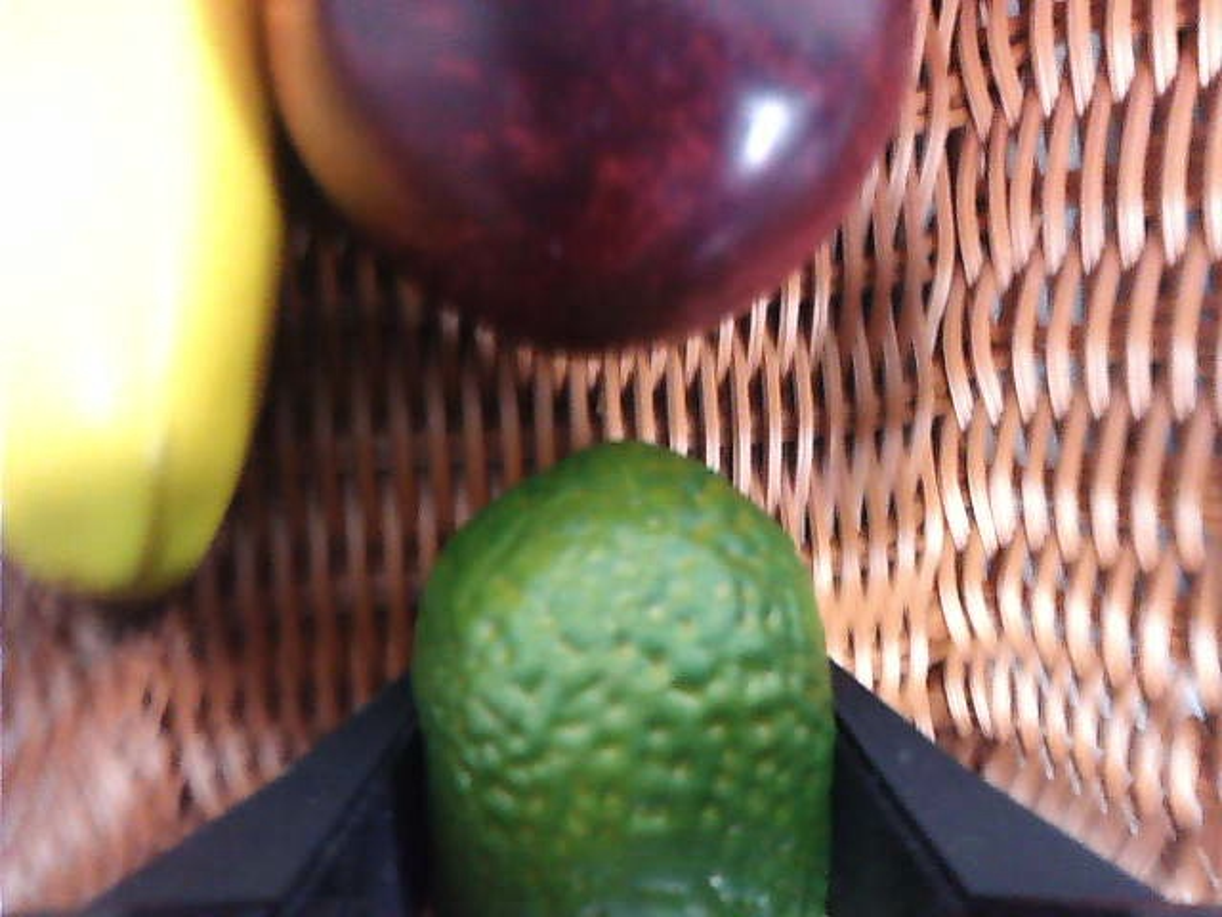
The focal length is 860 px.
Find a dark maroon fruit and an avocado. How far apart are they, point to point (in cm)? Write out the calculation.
Dark maroon fruit: pixel (594, 153), depth ≈ 8.0 cm
Avocado: pixel (619, 671), depth ≈ 8.1 cm
Gap in the image plane ≈ 4.8 cm
Depth gap = 8.1 - 8.0 = 0.1 cm
Distance = √(gap in the image plane² + depth gap²) = √(4.8² + 0.1²) = 4.8 cm
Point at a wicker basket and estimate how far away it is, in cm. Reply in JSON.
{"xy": [993, 383], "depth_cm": 13.9}
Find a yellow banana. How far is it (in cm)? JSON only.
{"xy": [115, 289], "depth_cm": 9.2}
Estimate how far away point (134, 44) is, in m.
0.087
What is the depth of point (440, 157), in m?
0.084
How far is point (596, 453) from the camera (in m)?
0.100
